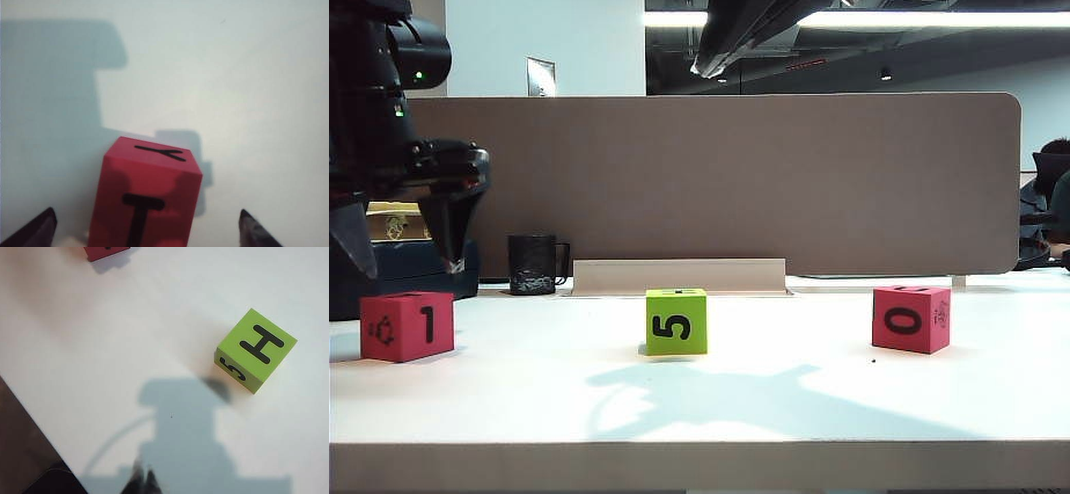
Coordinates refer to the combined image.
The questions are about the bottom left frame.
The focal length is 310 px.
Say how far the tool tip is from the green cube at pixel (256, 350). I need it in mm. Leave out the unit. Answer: 200
